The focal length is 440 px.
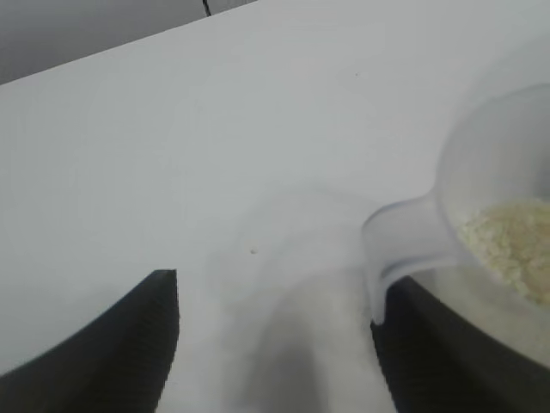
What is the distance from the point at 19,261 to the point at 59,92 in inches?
6.29

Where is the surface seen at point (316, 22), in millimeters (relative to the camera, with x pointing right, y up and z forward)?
(28, 132, 341)

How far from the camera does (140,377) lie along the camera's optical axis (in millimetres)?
91

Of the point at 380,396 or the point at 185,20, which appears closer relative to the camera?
the point at 380,396

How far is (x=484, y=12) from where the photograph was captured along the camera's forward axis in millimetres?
304

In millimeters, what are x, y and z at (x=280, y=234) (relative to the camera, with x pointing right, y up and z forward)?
(0, -20, 222)

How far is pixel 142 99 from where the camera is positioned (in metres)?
0.323

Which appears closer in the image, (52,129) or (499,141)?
(499,141)

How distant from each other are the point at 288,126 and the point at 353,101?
1.70 inches

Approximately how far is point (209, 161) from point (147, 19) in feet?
0.743

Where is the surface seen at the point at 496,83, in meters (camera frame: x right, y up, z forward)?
(0.124, 0.065, 0.257)

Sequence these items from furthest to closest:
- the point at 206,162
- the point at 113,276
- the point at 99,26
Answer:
the point at 99,26 > the point at 206,162 > the point at 113,276

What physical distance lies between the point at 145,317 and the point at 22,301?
0.563 feet

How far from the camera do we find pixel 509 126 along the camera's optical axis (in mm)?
234

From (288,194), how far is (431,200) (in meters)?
0.073

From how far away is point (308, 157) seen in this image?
0.825 feet

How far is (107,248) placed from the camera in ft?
0.785

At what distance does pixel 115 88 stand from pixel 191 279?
193 millimetres

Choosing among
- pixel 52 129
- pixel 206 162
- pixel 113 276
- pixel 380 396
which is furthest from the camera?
pixel 52 129

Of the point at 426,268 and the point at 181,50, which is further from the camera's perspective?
the point at 181,50

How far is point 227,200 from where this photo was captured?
0.799 feet

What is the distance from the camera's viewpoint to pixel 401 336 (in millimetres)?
102

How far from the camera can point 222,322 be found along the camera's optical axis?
0.649 ft
